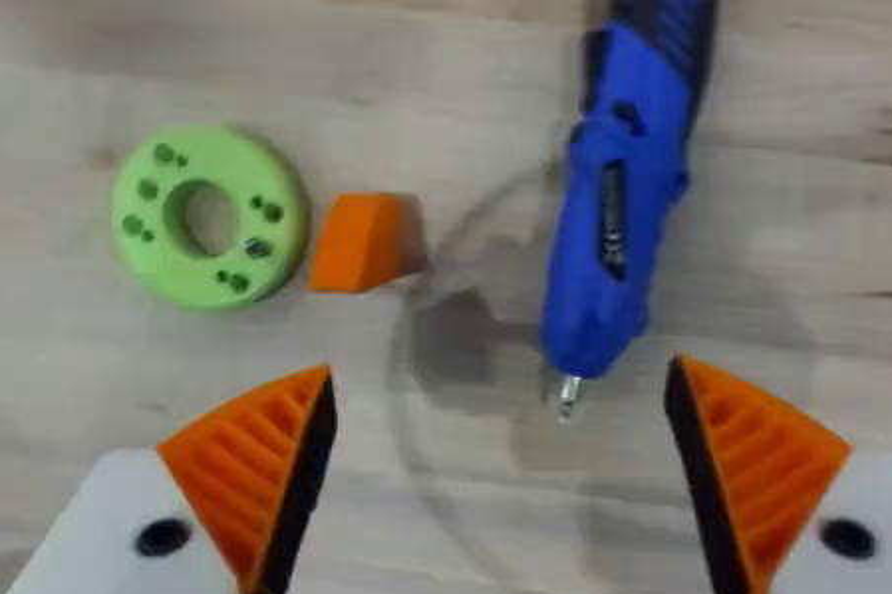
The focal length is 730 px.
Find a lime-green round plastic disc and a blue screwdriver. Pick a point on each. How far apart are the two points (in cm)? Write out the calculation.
Lime-green round plastic disc: at (189, 157), depth ≈ 33.9 cm
Blue screwdriver: at (648, 52), depth ≈ 30.2 cm
Gap in the image plane ≈ 20.8 cm
Depth gap = 33.9 − 30.2 = 3.7 cm
Straight-line distance = √(gap in the image plane² + depth gap²) = √(20.8² + 3.7²) = 21.1 cm
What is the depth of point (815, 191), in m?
0.343
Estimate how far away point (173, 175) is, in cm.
34.0
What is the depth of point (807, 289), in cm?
35.0
